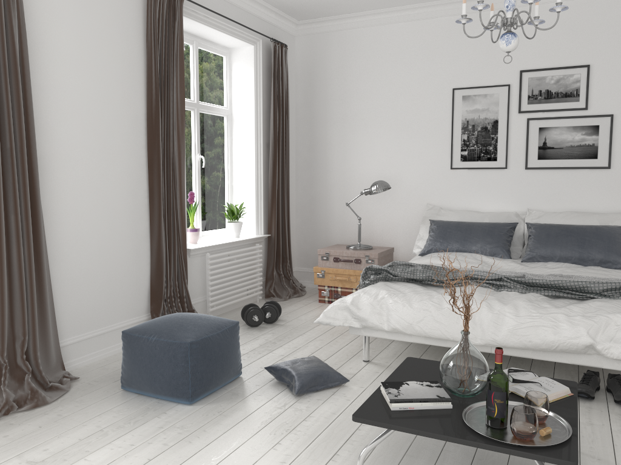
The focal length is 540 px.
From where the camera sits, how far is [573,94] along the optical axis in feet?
16.3

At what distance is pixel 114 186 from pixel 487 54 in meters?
3.72

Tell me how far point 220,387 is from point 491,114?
147 inches

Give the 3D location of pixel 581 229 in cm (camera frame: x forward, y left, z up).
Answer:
(458, -230, 3)

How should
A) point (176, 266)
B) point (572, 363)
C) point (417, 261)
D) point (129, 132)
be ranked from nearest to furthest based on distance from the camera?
point (572, 363) < point (129, 132) < point (176, 266) < point (417, 261)

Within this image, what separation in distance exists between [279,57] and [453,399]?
4287 mm

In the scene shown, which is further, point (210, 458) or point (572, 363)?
point (572, 363)

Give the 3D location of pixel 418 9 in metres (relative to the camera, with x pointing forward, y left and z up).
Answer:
(5.48, -1.10, 2.27)

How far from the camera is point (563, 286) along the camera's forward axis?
3.42 m

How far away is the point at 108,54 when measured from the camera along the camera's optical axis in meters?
3.73

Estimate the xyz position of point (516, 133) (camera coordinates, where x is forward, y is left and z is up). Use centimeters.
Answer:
(520, -200, 96)

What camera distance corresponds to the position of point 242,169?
5.64 metres

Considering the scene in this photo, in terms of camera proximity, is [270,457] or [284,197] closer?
[270,457]

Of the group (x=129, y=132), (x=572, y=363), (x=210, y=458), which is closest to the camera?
(x=210, y=458)

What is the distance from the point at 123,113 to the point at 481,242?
3159 mm

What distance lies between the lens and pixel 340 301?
3643mm

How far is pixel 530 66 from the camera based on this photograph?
5100 mm

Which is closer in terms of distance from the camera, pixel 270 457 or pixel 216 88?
pixel 270 457

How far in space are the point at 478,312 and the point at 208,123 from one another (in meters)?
3.32

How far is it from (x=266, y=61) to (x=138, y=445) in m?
4.16

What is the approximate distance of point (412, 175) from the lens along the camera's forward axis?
5692 mm

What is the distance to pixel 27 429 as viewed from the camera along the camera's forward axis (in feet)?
8.88

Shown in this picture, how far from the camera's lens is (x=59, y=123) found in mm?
3407
